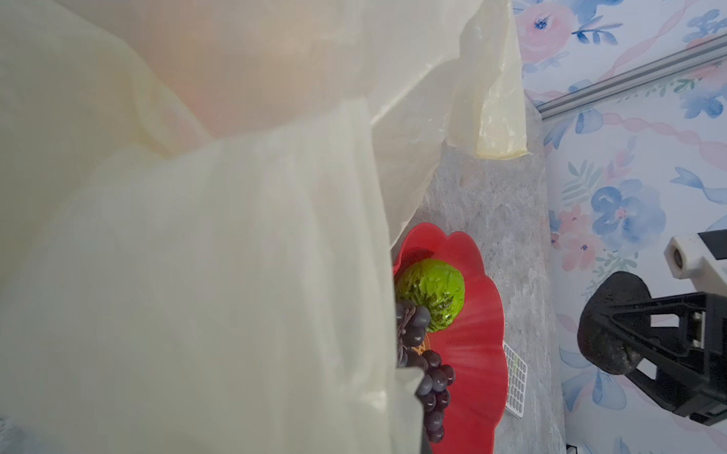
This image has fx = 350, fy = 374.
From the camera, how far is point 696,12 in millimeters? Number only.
557
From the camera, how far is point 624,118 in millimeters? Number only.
721
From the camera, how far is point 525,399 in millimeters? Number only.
552
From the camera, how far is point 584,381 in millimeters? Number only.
689
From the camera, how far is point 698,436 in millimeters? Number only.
542
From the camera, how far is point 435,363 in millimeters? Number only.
327
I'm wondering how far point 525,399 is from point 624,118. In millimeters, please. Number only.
619
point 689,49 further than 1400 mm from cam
No.
